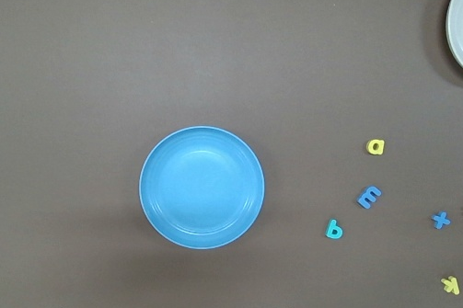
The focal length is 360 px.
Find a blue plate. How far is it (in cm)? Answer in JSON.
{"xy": [202, 183], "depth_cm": 58.1}
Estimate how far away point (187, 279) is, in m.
0.610
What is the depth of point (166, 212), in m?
0.584
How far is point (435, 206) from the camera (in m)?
0.598
